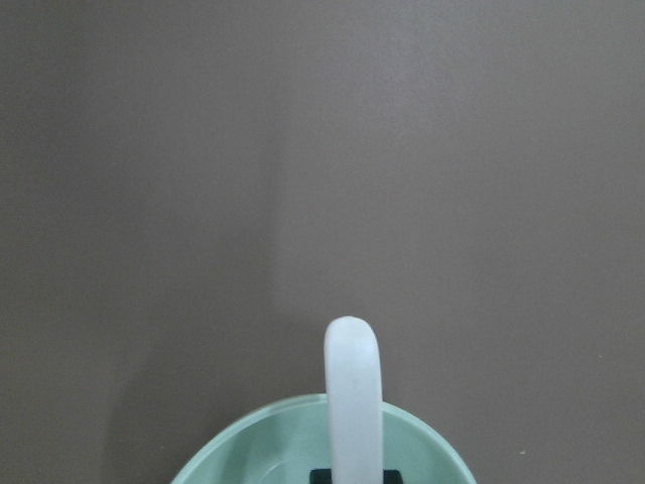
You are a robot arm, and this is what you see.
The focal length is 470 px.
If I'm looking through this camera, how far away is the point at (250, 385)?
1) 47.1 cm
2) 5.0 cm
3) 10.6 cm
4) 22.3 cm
4
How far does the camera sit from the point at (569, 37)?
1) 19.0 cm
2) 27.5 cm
2
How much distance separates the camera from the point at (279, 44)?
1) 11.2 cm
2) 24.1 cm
2
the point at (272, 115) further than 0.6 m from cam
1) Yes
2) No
2
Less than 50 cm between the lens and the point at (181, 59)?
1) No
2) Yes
2
